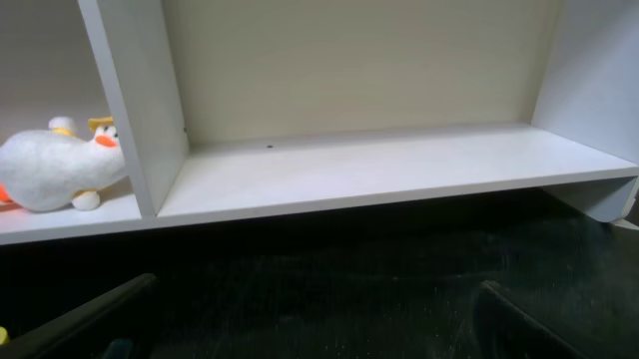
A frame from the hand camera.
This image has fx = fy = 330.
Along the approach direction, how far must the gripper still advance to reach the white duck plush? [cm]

roughly 17.9 cm

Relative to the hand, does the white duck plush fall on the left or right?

left

